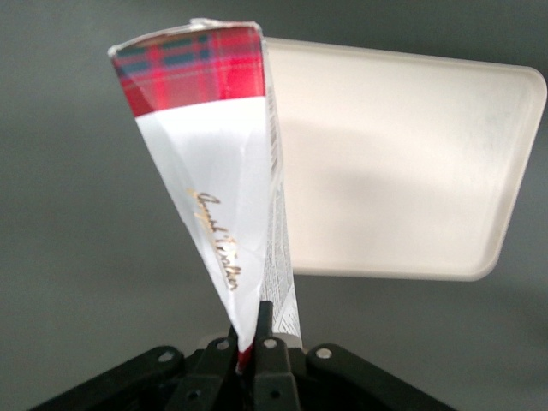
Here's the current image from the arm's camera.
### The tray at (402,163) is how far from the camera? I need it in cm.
40.1 cm.

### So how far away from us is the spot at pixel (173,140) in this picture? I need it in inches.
4.1 in.

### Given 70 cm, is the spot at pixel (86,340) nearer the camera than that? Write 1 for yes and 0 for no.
1

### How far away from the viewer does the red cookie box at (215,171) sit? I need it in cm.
10.7 cm.

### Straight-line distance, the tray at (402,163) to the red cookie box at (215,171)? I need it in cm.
34.3 cm.

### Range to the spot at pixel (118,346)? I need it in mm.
448 mm.

